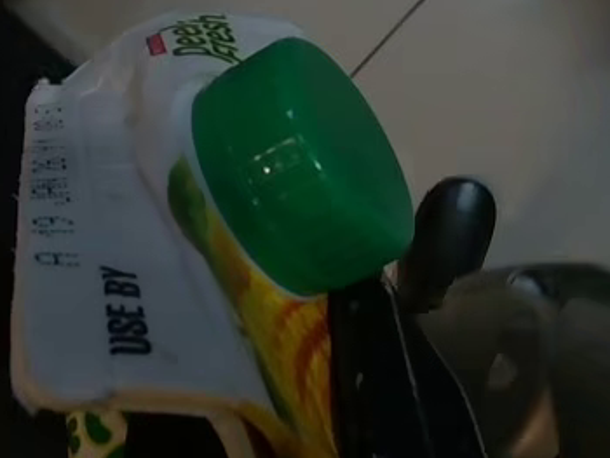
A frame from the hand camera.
From the lens, the juice carton located at 182,262 is about 0.069 m away.
The distance from the camera to the spot at 40,235 is 0.064 m.
The distance from the camera to the spot at 401,6 is 0.642 m.
Relative to the spot at 344,176, the spot at 504,6 is further back by 0.571 m.
Given the spot at 159,215 and the spot at 393,82, the farther one from the lens is the spot at 393,82.
